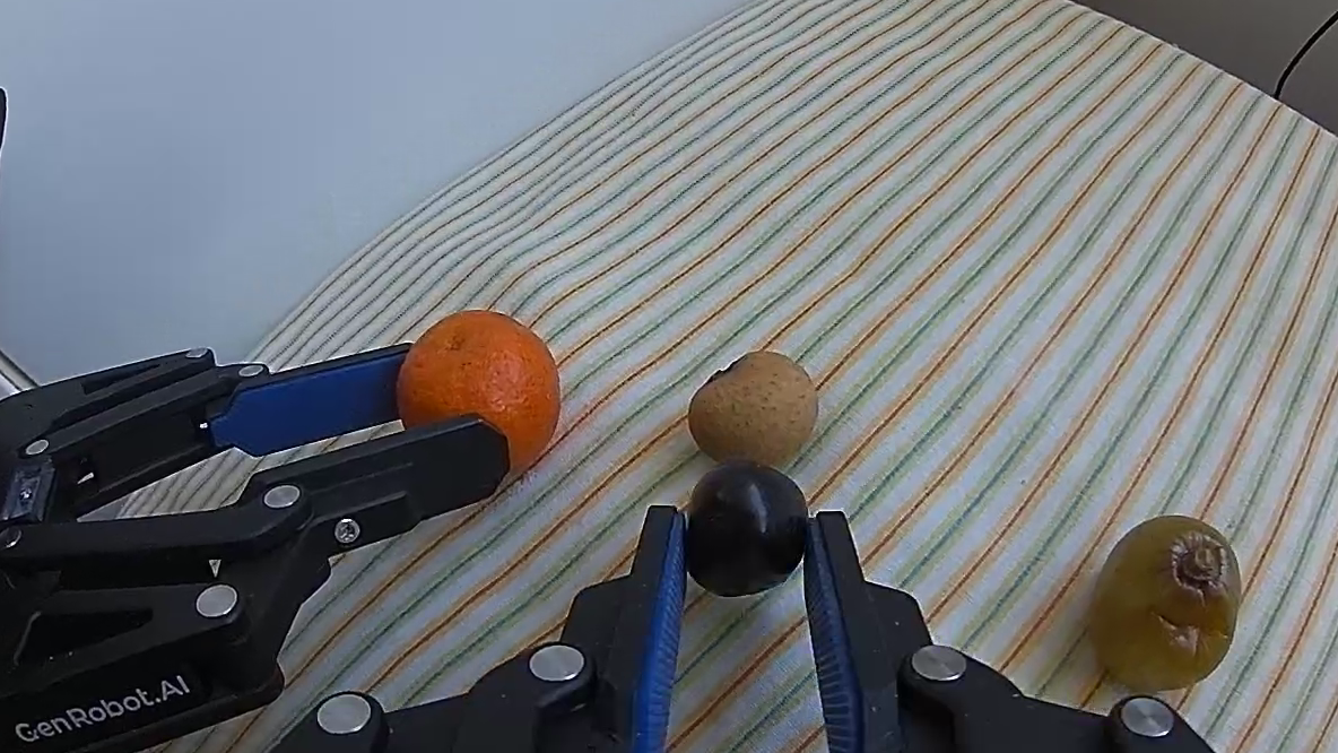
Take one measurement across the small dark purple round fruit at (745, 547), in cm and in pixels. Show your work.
Physical size ≈ 2.4 cm
Opposite edges: (744, 596), (749, 462)
Size in the image = √((749 - 744)² + (596 - 462)²) = 134 px
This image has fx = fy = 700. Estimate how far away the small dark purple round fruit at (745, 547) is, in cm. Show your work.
Distance from the camera = focal length × physical size / size in the image = 700 × 2.4 / 134 = 12.5 cm
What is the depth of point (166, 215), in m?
0.178
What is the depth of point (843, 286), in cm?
18.4
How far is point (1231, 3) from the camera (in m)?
0.296
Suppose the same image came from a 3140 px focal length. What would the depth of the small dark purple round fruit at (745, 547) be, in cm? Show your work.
Distance from the camera = focal length × physical size / size in the image = 3140 × 2.4 / 134 = 56.2 cm
